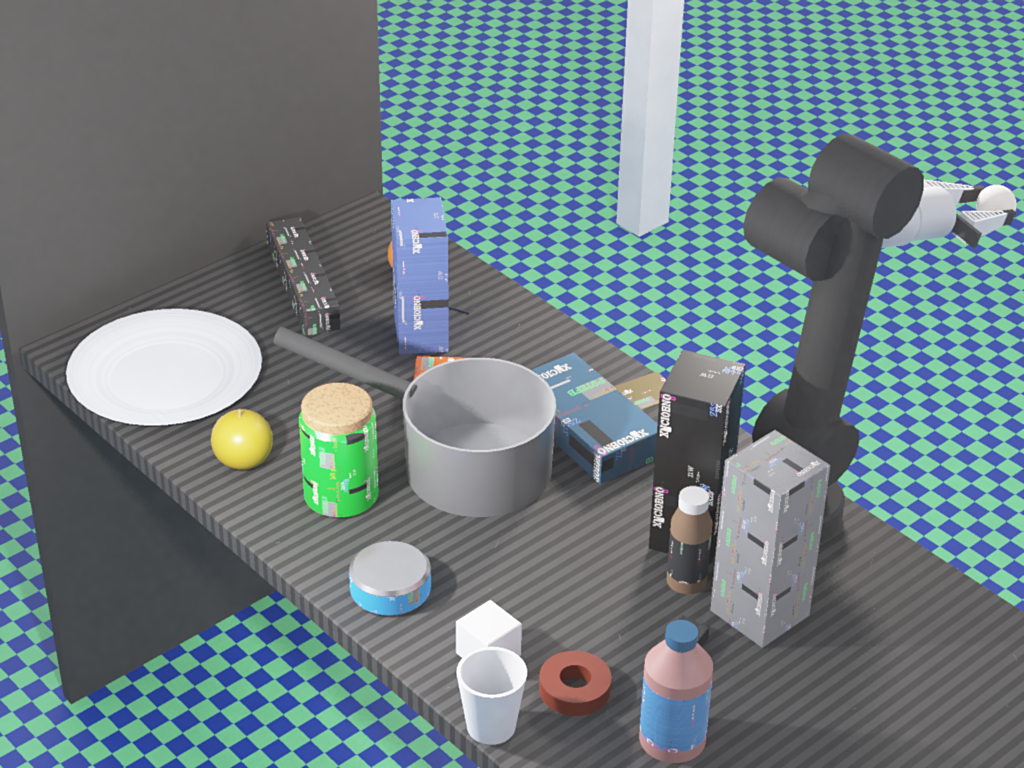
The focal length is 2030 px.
the camera and the cup seen at (491, 692) more than 1 meter apart? Format: JSON
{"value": true}
I need the actual distance from the bottle seen at (676, 695) to the point at (367, 479), not the on-screen one. (Unit: m) Format: JSON
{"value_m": 0.48}
Give me the range from the camera to the point at (419, 288). (Unit: m) Format: JSON
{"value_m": 2.42}
How far is the block seen at (488, 630) away from the can seen at (390, 578)? (Unit: m) Format: JSON
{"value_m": 0.14}
Looking at this photo, would you say the point at (144, 262) is nearer to the camera than the can seen at (390, 578)? Format: JSON
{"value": false}
Guess how far the bottle seen at (676, 695) is from the lens. (Unit: m) Format: JSON
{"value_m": 1.91}
